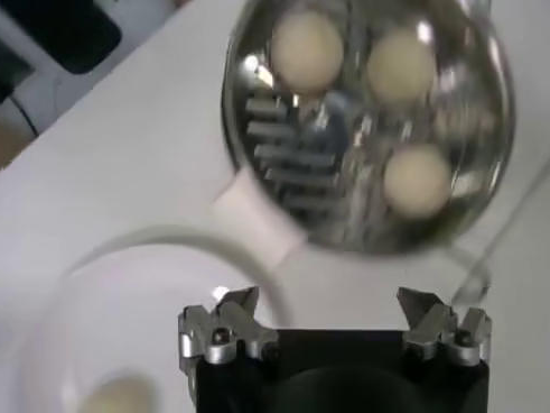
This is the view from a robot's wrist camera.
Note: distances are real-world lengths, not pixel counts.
The spot at pixel (183, 44) and the spot at pixel (435, 280) sit about 20.3 inches from each other.
The spot at pixel (253, 152) and the spot at pixel (238, 278) sit about 7.8 inches from each other.
The spot at pixel (471, 185) and the spot at pixel (271, 45) sit about 9.9 inches from each other.
